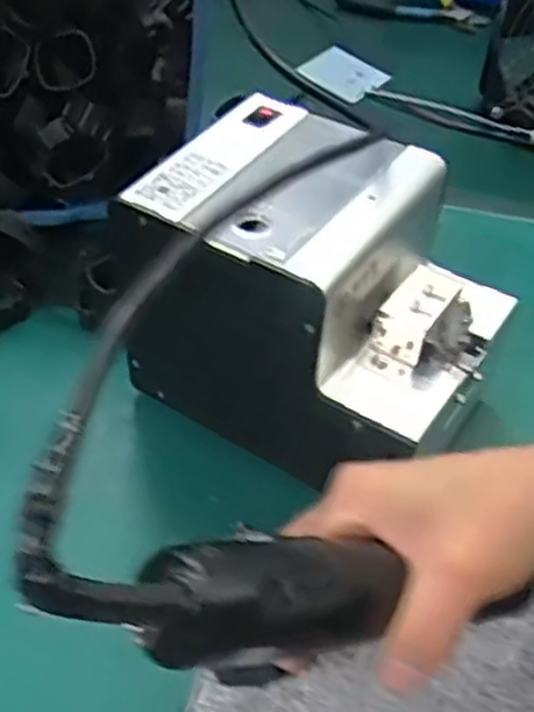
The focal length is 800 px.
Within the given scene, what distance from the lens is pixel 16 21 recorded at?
565 millimetres

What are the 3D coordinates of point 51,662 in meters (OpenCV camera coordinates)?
(-0.108, 0.154, 0.379)

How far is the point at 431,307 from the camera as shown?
1.317ft

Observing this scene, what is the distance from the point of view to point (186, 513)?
17.06 inches

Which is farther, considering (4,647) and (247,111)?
(247,111)

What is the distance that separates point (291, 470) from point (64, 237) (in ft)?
0.762

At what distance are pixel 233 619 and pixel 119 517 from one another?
0.222m

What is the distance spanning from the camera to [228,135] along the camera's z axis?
1.415 ft

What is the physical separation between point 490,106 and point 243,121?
345 mm

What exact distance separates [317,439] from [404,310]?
0.086 metres

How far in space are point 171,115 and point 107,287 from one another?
15.4 cm

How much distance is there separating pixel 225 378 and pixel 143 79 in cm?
26.6

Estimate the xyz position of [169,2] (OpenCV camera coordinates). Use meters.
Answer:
(-0.072, -0.250, 0.590)

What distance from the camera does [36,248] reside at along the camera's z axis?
0.548 metres

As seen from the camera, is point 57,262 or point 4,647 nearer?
point 4,647

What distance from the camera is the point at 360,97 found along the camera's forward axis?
2.497ft

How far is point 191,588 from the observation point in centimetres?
21.7

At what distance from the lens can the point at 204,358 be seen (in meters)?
0.444

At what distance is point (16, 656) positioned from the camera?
37.9 centimetres

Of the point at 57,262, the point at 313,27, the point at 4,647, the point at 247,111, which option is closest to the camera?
the point at 4,647

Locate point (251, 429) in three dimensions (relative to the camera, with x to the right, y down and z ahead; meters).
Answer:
(-0.010, 0.043, 0.452)

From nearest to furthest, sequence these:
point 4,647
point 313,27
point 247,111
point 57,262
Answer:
point 4,647 → point 247,111 → point 57,262 → point 313,27

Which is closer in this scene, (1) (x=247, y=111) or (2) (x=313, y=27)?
(1) (x=247, y=111)
